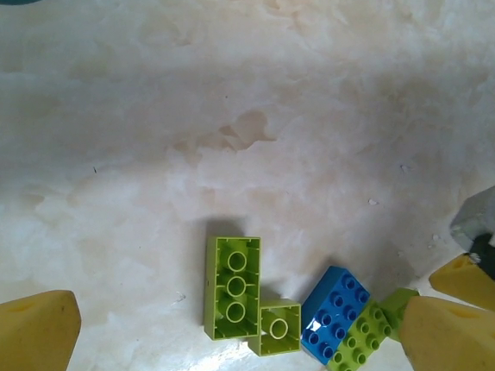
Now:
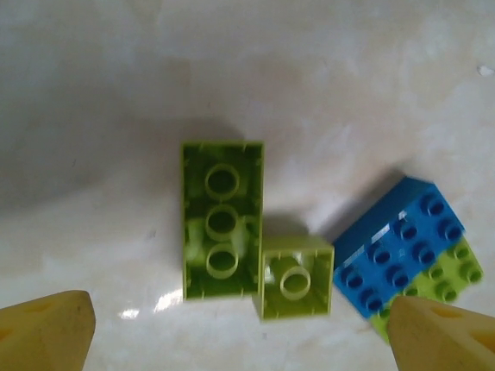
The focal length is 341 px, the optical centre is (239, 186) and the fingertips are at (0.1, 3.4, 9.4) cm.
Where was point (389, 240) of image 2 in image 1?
[328, 307]
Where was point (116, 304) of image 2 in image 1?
[153, 349]
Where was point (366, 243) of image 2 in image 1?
[317, 306]
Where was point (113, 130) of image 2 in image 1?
[166, 227]
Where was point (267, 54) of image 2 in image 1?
[257, 188]
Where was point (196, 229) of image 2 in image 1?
[220, 291]
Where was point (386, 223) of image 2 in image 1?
[326, 293]
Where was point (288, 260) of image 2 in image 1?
[273, 314]
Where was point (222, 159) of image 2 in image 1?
[237, 247]
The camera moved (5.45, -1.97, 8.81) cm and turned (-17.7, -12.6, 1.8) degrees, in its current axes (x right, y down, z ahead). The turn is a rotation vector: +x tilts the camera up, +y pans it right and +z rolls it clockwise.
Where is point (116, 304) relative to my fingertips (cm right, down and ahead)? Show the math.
In image 1: (153, 349)
Lens distortion: small
Corrected for the turn = (153, 349) rotated by (17.7, 12.6, -1.8) degrees = (237, 231)
Disparity in x = 237 − 116 = 121 px
Pixels from centre = 237 − 239 = -2 px
Depth = (focal length × move right − pixels from centre × move ahead) ÷ disparity = (341 × 5.45 − (-2) × 8.81) ÷ 121 = (1858.45 − (-17.62)) ÷ 121 = 1876.07 ÷ 121 = 15.5 cm
Right of the camera = (x − centre x) × depth ÷ focal length = (116 − 239) × 15.5 ÷ 341 = -5.6 cm
Down from the camera = (y − centre y) × depth ÷ focal length = (304 − 186) × 15.5 ÷ 341 = 5.4 cm
From the fingertips = (right, down, depth) − fingertips = (-5.6, 5.4, 15.5) − (0.1, 3.4, 9.4) = (-5.7, 2.0, 6.1) cm
Between the fingers? no
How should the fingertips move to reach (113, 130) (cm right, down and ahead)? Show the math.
In image 1: (166, 227)
Lens distortion: small
Corrected for the turn = (166, 227) rotated by (17.7, 12.6, -1.8) degrees = (242, 122)
Disparity in x = 242 − 113 = 129 px
Pixels from centre = 242 − 239 = 3 px
Depth = (focal length × move right − pixels from centre × move ahead) ÷ disparity = (341 × 5.45 − 3 × 8.81) ÷ 129 = (1858.45 − 26.43) ÷ 129 = 1832.02 ÷ 129 = 14.2 cm
Right of the camera = (x − centre x) × depth ÷ focal length = (113 − 239) × 14.2 ÷ 341 = -5.2 cm
Down from the camera = (y − centre y) × depth ÷ focal length = (130 − 186) × 14.2 ÷ 341 = -2.3 cm
From the fingertips = (right, down, depth) − fingertips = (-5.2, -2.3, 14.2) − (0.1, 3.4, 9.4) = (-5.3, -5.7, 4.8) cm
Between the fingers? no
